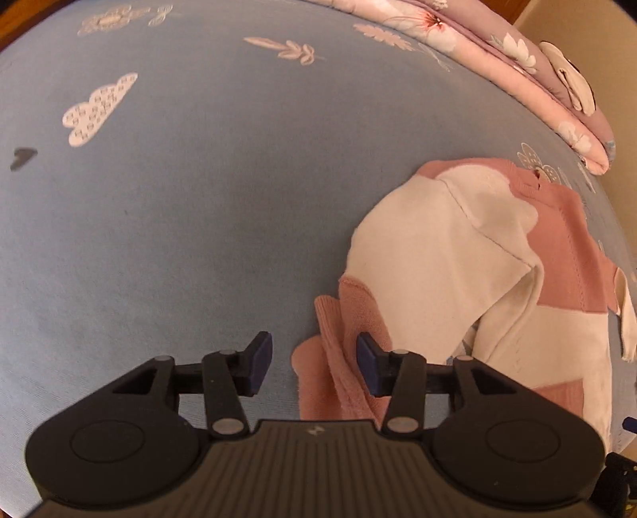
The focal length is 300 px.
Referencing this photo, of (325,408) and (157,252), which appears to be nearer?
(325,408)

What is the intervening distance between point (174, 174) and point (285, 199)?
102mm

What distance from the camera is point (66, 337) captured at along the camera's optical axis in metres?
0.155

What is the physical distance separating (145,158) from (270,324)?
18.9 cm

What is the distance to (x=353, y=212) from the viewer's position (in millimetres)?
266

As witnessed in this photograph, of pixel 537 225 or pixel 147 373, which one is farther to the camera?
pixel 537 225

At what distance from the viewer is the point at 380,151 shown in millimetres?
314

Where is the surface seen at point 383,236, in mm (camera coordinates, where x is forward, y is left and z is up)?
(254, -59, 27)

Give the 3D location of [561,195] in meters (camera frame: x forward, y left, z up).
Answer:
(0.422, -0.484, 0.143)

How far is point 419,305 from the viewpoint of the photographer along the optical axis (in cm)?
23.7

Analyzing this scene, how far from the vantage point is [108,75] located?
0.851ft

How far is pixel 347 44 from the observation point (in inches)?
16.94

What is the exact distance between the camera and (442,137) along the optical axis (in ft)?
1.224

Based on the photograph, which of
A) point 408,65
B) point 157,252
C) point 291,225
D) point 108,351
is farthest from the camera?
point 408,65

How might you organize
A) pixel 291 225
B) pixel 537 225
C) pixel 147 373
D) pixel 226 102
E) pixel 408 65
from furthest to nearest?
pixel 408 65 → pixel 537 225 → pixel 226 102 → pixel 291 225 → pixel 147 373

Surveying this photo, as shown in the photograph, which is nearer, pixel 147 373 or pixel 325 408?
pixel 147 373

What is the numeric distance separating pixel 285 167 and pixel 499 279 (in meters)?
0.226

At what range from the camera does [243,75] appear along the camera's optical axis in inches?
12.24

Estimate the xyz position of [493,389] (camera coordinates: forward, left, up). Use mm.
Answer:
(75, -55, -38)

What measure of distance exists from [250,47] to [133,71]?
176mm

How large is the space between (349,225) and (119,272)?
0.195 m

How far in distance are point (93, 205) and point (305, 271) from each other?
193mm

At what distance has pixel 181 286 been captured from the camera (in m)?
0.198
